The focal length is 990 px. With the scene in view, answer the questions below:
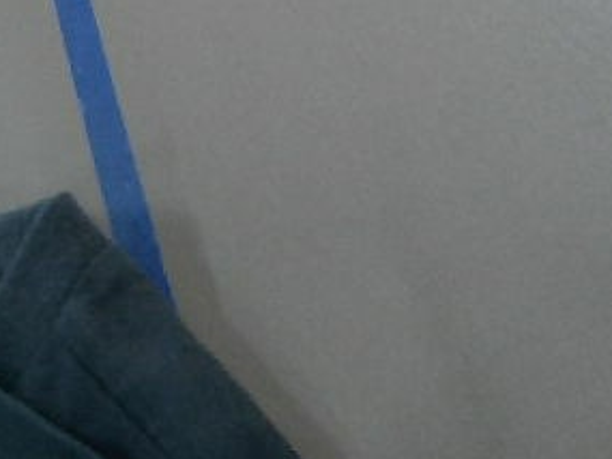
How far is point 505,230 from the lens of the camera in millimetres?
182

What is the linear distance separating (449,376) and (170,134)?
0.278ft

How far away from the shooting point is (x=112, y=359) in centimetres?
19.4

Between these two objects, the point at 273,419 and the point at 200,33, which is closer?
the point at 273,419

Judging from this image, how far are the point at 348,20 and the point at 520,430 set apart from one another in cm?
9.2

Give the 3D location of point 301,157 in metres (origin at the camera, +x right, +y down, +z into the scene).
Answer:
(-0.001, -0.015, 0.205)

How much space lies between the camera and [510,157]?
7.32 inches

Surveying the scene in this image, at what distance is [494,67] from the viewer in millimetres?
193

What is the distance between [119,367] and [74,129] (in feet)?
0.22

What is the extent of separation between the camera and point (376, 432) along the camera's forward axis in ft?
0.59

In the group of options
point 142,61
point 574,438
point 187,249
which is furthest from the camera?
point 142,61

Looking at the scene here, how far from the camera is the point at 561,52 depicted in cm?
18.8

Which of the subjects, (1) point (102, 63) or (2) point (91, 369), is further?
(1) point (102, 63)

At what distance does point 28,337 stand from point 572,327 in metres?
0.11

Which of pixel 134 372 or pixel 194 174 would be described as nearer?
pixel 134 372

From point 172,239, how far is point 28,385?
0.135ft

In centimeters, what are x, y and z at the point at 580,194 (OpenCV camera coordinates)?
(4.9, -0.6, 17.8)

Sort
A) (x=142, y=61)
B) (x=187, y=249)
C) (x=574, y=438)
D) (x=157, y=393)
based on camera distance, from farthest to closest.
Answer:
(x=142, y=61) > (x=187, y=249) > (x=157, y=393) > (x=574, y=438)

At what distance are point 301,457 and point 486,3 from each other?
0.314 feet

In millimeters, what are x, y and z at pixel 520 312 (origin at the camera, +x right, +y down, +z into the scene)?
(38, 14, 176)

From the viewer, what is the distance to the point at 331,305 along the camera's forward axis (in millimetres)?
192

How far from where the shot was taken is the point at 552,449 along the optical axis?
16.8 centimetres

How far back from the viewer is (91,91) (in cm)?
23.5
